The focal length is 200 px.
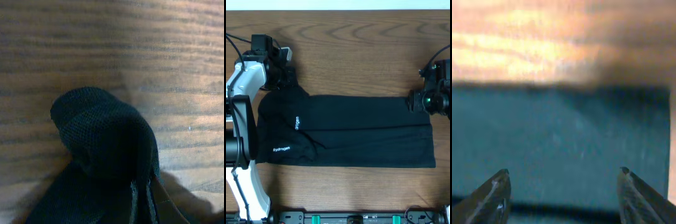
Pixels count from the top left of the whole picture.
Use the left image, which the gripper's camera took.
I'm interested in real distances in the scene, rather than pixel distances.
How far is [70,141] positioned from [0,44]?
0.168ft

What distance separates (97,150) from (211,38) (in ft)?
0.29

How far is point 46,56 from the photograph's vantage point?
9.8 cm

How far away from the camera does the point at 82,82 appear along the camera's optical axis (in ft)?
0.34

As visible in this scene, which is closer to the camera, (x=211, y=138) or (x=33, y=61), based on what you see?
(x=33, y=61)

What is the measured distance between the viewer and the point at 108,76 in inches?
4.08

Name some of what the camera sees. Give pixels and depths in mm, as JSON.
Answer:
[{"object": "black fabric", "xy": [109, 137], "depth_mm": 94}]

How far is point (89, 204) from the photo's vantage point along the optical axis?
0.334 feet

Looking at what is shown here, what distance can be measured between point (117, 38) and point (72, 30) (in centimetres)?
2.2

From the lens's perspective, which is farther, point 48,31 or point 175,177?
point 175,177

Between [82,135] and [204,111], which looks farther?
[204,111]

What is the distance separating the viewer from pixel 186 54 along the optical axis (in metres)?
0.11

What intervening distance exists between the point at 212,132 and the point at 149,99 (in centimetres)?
4.7

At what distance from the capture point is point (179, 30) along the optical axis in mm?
107

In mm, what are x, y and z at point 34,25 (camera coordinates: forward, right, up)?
(95, -34, 38)

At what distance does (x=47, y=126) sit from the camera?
0.10 meters

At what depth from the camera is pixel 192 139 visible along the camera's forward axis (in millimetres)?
116

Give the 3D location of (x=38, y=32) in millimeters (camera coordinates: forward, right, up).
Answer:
(96, -32, 36)
